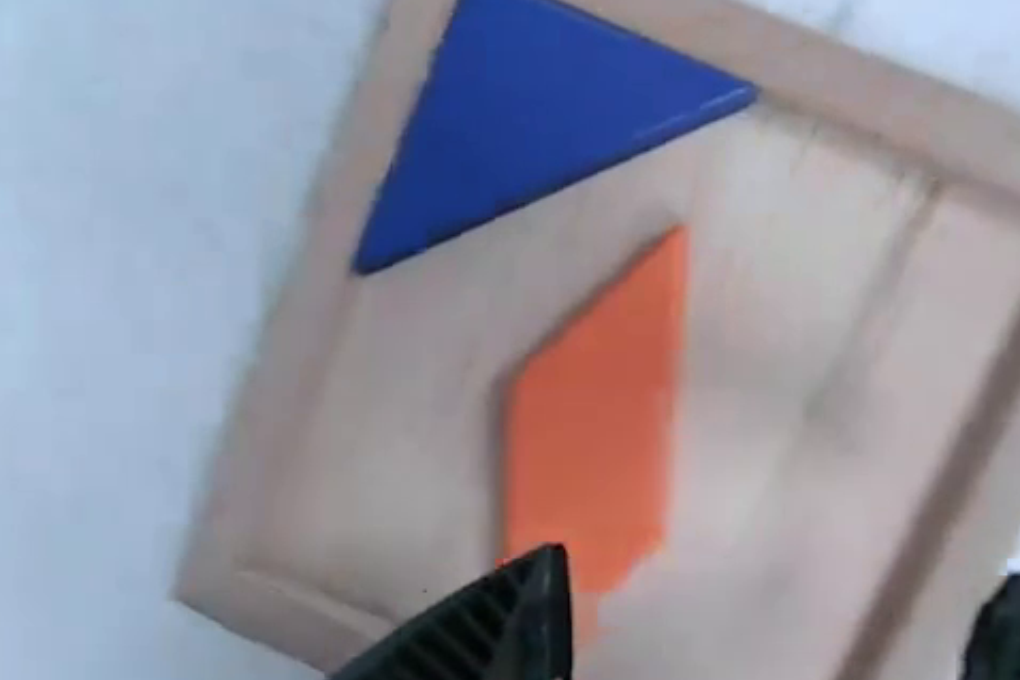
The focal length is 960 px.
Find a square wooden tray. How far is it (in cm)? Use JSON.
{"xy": [875, 107], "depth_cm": 15.0}
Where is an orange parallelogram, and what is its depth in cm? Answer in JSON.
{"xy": [598, 412], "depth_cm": 16.1}
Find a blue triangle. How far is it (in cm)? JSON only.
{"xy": [523, 103], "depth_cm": 15.6}
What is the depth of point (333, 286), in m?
0.167
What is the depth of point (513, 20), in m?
0.154
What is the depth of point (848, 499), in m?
0.161
